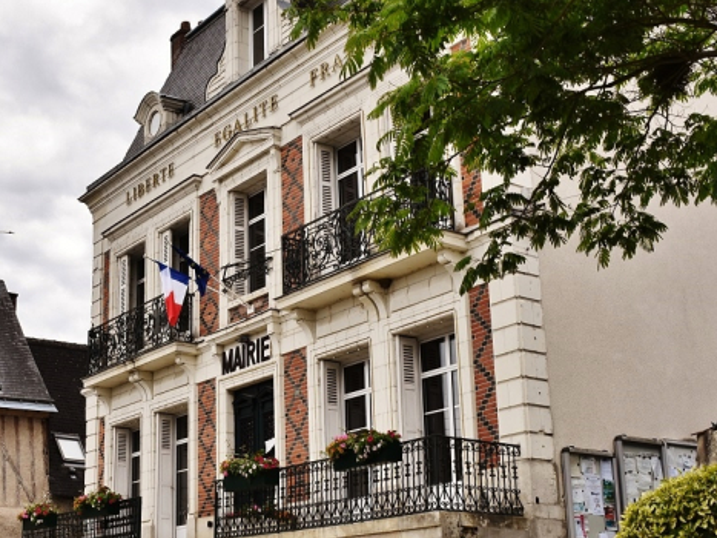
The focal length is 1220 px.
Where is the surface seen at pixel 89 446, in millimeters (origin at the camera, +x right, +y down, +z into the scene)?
(-4288, 2828, 19590)

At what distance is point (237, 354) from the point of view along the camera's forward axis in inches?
644

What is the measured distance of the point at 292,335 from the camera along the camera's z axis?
15.4m

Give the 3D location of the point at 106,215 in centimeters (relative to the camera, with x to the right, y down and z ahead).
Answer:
(-420, -89, 2038)

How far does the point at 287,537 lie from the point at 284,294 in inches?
118

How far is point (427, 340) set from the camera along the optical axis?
14.1 metres

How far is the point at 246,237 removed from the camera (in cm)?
1697

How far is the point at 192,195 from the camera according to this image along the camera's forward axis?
58.8ft

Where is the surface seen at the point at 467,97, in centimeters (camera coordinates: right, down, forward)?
(66, -104, 738)

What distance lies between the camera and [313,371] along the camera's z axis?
14.9 metres

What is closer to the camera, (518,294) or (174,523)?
(518,294)

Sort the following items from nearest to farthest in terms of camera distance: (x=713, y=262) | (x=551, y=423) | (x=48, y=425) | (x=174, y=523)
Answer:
(x=551, y=423) < (x=713, y=262) < (x=174, y=523) < (x=48, y=425)

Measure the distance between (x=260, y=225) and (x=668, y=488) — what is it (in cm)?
869

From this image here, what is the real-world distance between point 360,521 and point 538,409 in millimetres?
2146

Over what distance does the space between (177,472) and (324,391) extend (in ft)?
13.8

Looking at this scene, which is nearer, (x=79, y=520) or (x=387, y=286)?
(x=387, y=286)

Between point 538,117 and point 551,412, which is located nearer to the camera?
point 538,117

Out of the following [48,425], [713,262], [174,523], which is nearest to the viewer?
[713,262]

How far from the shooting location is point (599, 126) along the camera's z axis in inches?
302

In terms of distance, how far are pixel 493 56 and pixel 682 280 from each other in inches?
303

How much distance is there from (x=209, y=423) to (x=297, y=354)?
223 centimetres

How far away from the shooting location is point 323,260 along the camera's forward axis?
1467 centimetres

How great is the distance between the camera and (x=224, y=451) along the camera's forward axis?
16297 mm
